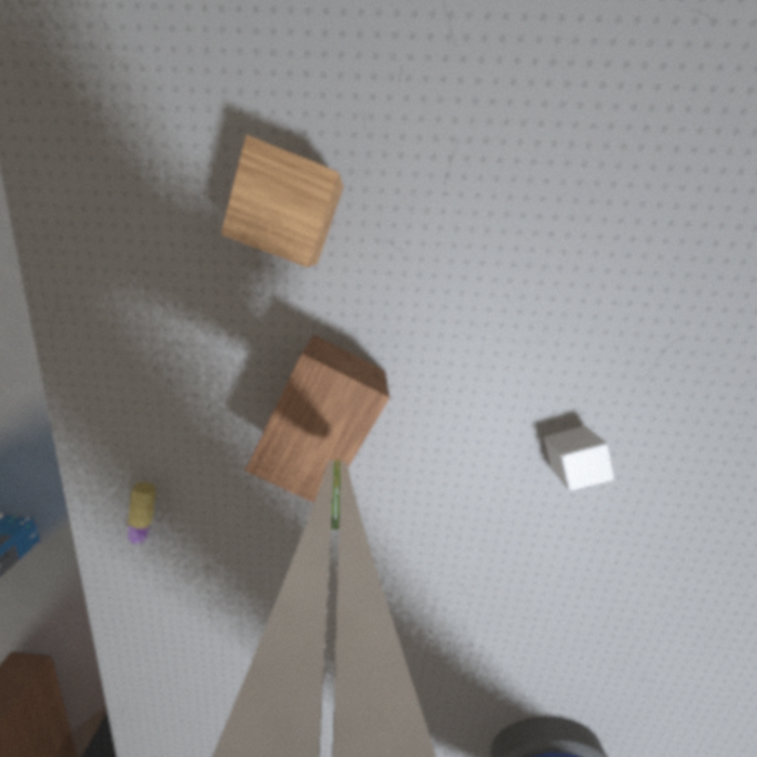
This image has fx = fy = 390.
What two moves in the plane at right angles to the fingers would put the TCP in line with the plug? Tell me briefly.
Answer:
Shift 0.134 metres to the left and 0.074 metres down.
I need to point straight at the cube at (282, 202). How much left/right, how much up/down? Reply in plain English.
Answer:
Needs 0.025 metres to the left and 0.114 metres up to point at the cube at (282, 202).
Please report the up or down distance, in the wrist camera image, between the gripper's pointing line and the block at (319, 417). Tell me briefly.
Answer:
Around 0.015 metres up, I think.
to point at point (33, 70) how must the gripper move in left right and up down
Answer in a sentence.
Answer:
Move the gripper 0.155 metres to the left and 0.179 metres up.
Q: how far are the fingertips from the cube at (579, 457)? Tell me briefly.
Answer:
0.138 metres in a straight line.
i need the depth for the plug
Tell me briefly.
Answer:
0.266 metres from the camera.
